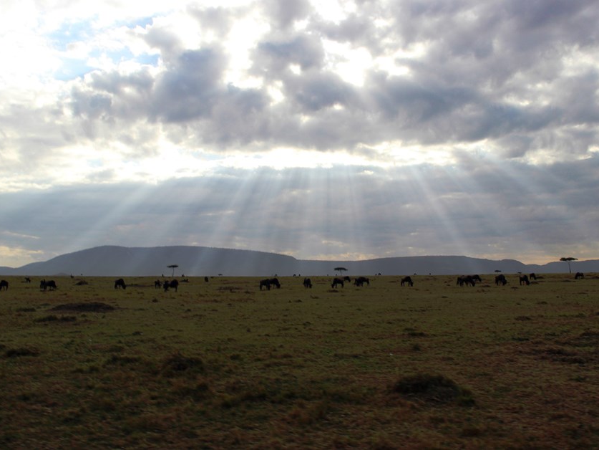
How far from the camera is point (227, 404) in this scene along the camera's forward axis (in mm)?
11667

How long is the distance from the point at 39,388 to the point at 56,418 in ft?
8.48

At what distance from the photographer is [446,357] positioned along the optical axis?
17055 mm

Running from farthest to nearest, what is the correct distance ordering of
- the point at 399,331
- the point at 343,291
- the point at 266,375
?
1. the point at 343,291
2. the point at 399,331
3. the point at 266,375

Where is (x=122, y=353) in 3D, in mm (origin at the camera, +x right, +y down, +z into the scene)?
(-6462, 4689, 17375)

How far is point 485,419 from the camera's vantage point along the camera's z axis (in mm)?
10669

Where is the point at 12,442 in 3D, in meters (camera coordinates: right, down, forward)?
(-5.67, 4.30, 9.46)

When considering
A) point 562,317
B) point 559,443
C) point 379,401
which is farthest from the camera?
point 562,317

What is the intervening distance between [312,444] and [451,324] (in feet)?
58.5

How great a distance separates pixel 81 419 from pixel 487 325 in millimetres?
20198

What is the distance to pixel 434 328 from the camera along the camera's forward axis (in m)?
23.8

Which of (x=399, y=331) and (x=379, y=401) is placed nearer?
(x=379, y=401)

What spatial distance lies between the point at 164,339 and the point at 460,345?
12.6 metres

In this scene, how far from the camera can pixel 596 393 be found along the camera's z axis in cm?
1262

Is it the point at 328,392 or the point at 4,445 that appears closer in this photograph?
the point at 4,445

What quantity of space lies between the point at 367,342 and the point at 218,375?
7696 mm

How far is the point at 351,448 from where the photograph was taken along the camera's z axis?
30.1ft

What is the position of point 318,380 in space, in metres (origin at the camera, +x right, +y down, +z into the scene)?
(0.57, 4.53, 13.75)

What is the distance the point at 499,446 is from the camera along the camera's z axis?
9167 mm

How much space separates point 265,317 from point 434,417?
719 inches

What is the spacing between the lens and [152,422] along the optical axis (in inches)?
411

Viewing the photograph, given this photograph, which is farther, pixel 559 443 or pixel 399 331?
pixel 399 331

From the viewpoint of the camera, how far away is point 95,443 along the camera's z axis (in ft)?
30.9
